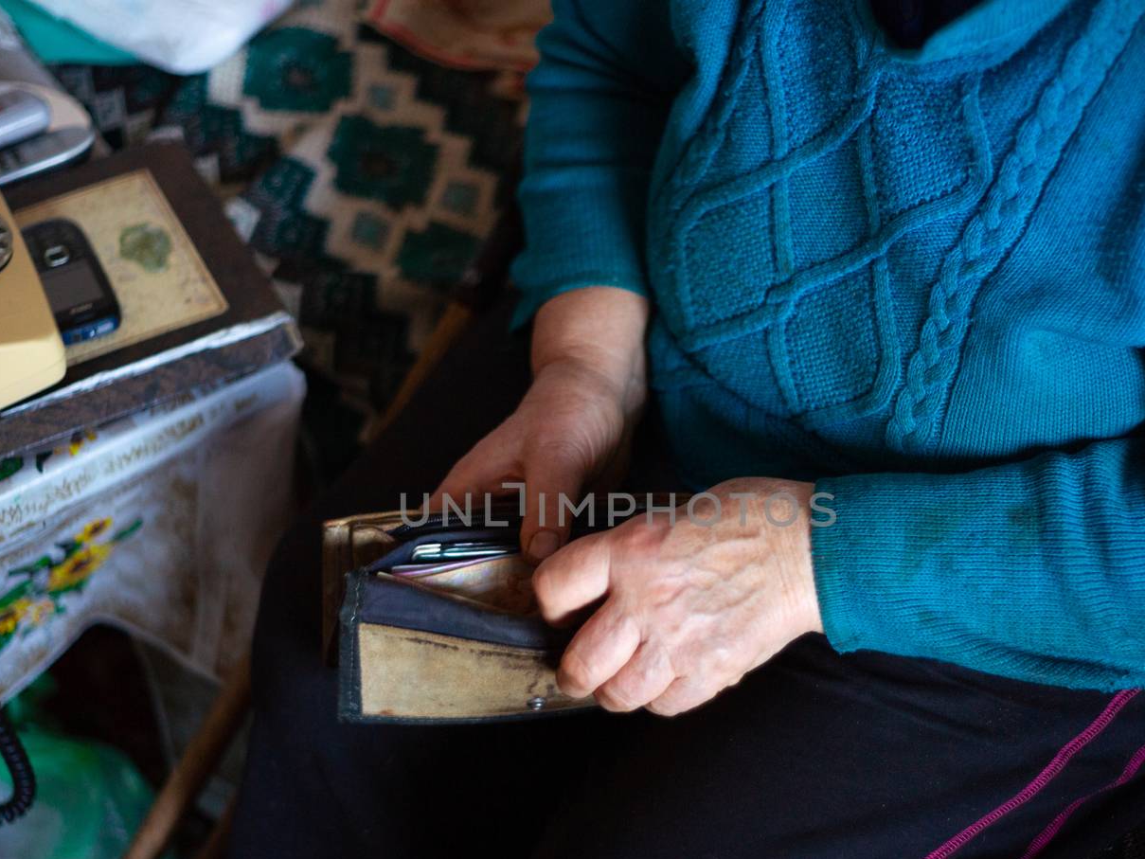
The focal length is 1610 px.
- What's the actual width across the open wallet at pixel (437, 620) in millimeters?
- 106 mm
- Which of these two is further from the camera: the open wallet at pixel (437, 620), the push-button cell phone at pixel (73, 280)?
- the push-button cell phone
